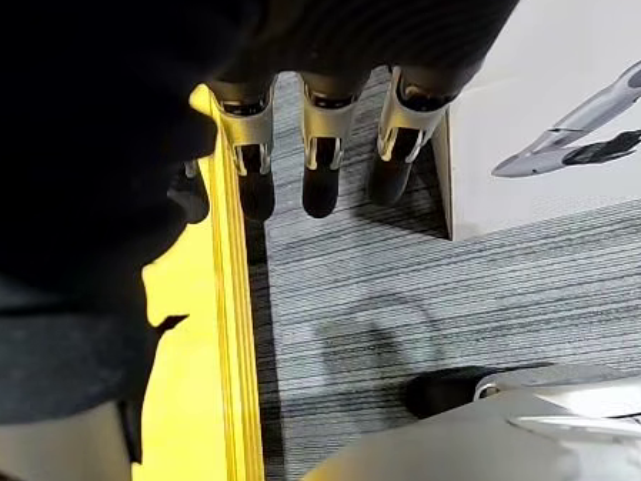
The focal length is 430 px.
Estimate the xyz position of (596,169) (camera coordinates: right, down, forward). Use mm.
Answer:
(261, -66, 432)

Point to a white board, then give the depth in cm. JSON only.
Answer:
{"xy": [617, 93], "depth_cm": 31.9}

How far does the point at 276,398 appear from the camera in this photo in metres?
0.626

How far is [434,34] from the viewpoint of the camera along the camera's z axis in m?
0.073

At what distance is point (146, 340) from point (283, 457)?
61.9 centimetres

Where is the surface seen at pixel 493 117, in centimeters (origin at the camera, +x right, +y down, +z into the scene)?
(12.4, -8.8, 32.9)

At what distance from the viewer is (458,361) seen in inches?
21.26

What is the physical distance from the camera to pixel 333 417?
593 millimetres

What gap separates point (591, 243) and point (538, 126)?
25.8cm

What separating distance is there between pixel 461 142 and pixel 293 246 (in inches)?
14.49

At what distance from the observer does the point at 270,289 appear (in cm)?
67.3

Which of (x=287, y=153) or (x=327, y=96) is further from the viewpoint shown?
(x=287, y=153)

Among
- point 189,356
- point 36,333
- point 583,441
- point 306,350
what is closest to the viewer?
point 36,333

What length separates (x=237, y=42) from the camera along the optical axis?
5.7cm

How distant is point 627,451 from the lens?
12.7 centimetres

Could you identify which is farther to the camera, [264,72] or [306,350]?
[306,350]

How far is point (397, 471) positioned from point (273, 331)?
0.595 meters

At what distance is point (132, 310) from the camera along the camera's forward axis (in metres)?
0.058
